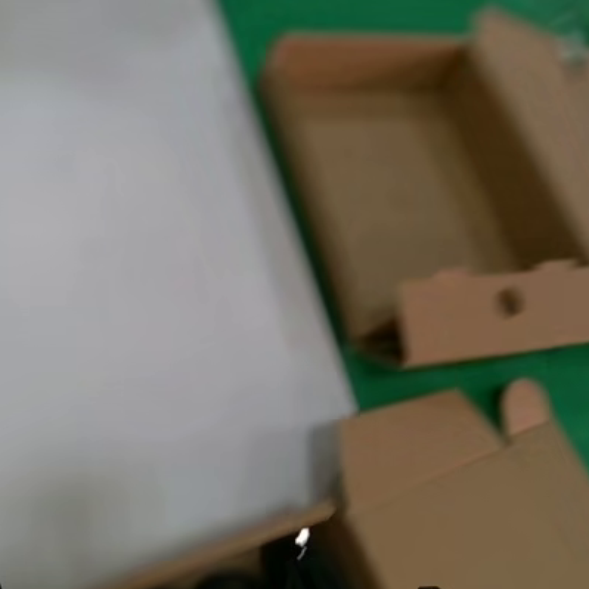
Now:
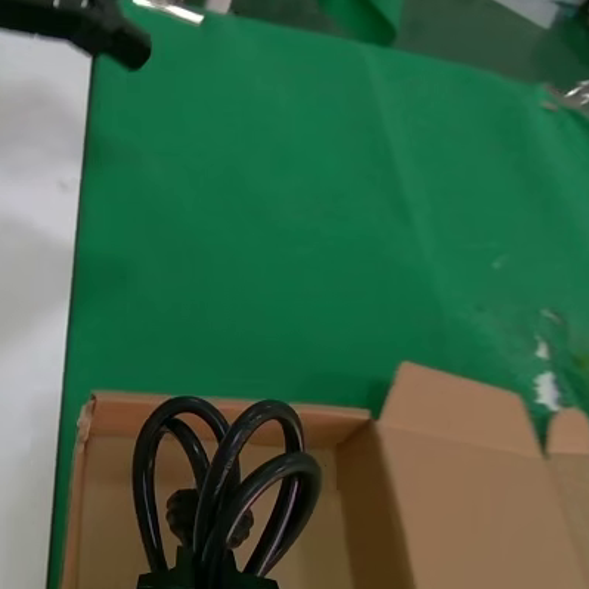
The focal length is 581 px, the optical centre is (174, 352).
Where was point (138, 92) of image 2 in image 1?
out of view
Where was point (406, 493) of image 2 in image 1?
[502, 86]
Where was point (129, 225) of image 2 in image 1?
out of view
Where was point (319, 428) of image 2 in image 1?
[425, 64]
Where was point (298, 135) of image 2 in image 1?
out of view
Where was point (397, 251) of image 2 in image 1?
out of view
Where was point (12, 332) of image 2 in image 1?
[179, 30]
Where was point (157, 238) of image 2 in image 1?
out of view
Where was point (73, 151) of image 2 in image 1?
out of view
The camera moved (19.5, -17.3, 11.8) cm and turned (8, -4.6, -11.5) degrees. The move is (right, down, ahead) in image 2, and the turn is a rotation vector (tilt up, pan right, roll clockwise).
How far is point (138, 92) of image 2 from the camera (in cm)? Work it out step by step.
In image 1: out of view, so can't triangulate
Depth: about 51.9 cm
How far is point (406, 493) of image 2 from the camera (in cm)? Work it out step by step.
In image 1: (502, 86)
Lens distortion: small
Corrected for the turn = (502, 86) rotated by (-8, 4.6, 11.5) degrees = (589, 241)
Parallax in y = 241 - 493 = -252 px
Pixels from centre = 241 - 352 = -111 px
Depth = (focal length * move down - pixels from centre * move ahead) / parallax = (581 * (-17.3) - (-111) * 11.8) / (-252) = (-10051.3 - (-1309.8)) / (-252) = -8741.5 / (-252) = 34.7 cm
